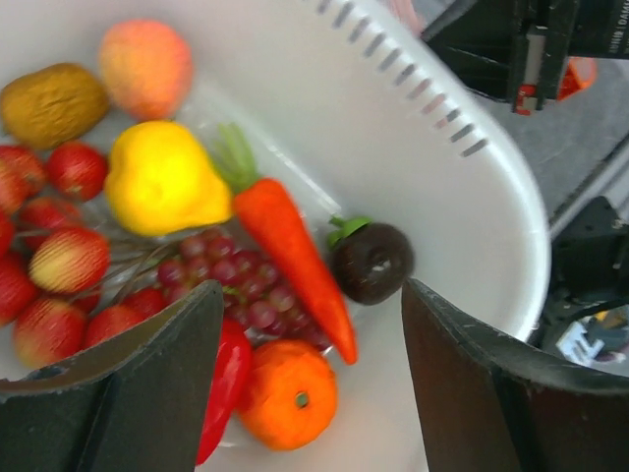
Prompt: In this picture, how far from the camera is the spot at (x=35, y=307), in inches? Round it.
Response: Maybe 9 inches.

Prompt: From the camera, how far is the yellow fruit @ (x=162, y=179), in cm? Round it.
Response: Depth: 26 centimeters.

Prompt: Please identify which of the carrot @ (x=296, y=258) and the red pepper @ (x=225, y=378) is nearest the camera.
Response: I'd say the red pepper.

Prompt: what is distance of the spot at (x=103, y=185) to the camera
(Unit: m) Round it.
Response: 0.29 meters from the camera.

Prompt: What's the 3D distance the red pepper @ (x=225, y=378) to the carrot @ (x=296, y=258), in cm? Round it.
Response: Just about 9 centimeters.

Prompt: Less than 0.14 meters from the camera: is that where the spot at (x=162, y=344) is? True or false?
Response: True

